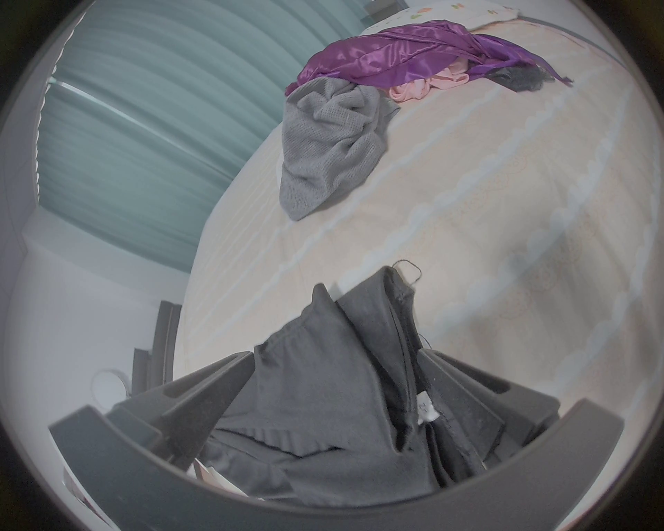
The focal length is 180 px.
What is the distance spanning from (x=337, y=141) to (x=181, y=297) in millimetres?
3036

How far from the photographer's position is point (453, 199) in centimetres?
12.7

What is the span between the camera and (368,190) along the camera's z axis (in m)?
0.193

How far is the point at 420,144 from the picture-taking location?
16.8cm

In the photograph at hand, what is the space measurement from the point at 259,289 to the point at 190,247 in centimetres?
232.8

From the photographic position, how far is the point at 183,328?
0.661 metres

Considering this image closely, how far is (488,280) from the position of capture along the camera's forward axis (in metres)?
0.096

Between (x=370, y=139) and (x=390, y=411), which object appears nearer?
(x=390, y=411)

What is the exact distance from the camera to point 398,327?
11.8 centimetres

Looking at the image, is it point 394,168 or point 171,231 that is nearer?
point 394,168

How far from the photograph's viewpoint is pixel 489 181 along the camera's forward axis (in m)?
0.110

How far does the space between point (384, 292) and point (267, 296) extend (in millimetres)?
186

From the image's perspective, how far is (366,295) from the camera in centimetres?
13.8

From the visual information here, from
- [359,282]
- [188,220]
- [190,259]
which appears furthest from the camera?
[190,259]

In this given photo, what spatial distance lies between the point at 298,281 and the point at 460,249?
0.173 meters

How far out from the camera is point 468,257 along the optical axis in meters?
0.109

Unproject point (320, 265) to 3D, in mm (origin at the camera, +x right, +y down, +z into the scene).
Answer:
(-12, 0, 202)

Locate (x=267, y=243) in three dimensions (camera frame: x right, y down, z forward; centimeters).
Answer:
(-11.7, -3.9, 31.3)

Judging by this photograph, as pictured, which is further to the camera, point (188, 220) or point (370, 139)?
point (188, 220)

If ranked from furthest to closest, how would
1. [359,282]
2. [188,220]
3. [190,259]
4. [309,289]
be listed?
[190,259], [188,220], [309,289], [359,282]

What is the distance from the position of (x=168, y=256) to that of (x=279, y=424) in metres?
2.799

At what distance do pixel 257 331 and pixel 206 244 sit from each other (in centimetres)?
84.8

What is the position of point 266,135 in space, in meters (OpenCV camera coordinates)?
(-0.491, -0.975, 1.118)
